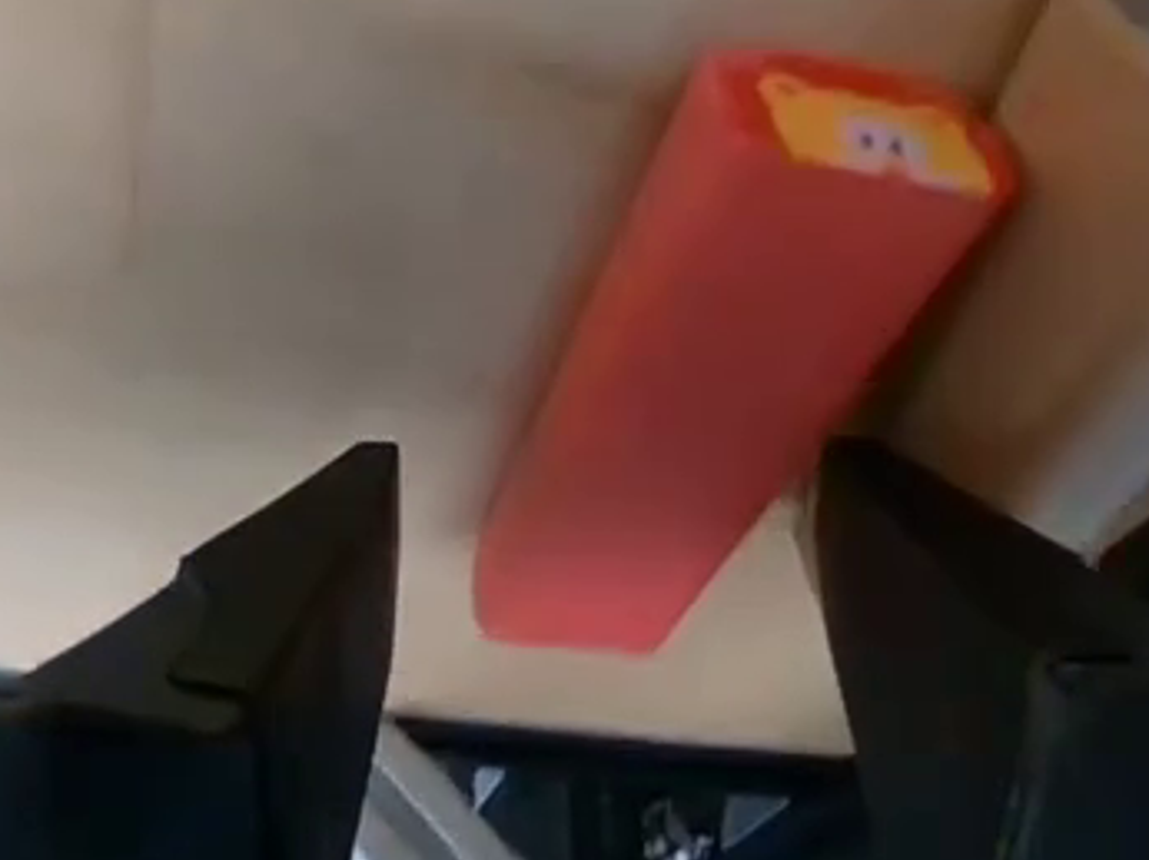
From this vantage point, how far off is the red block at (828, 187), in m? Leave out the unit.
0.078
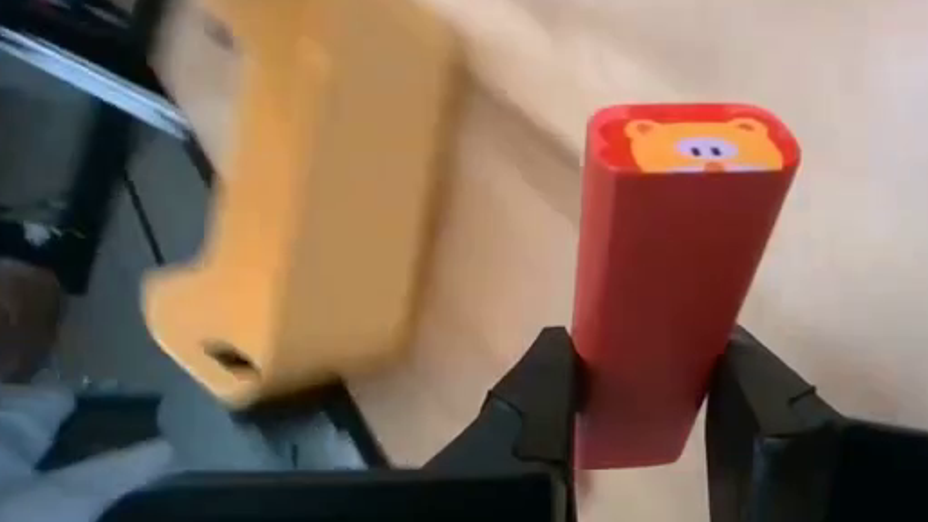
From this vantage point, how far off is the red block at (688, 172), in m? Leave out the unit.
0.066
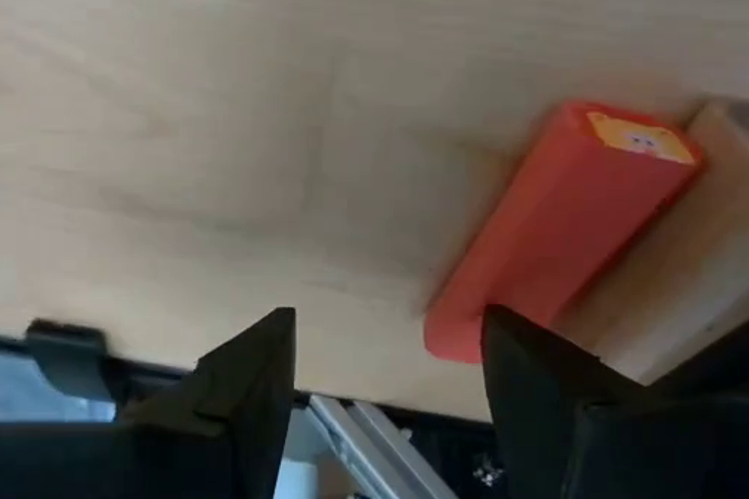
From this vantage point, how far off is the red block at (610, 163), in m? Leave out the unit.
0.083
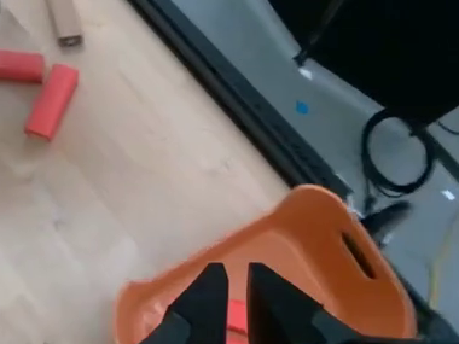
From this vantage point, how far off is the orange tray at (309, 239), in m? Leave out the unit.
0.356
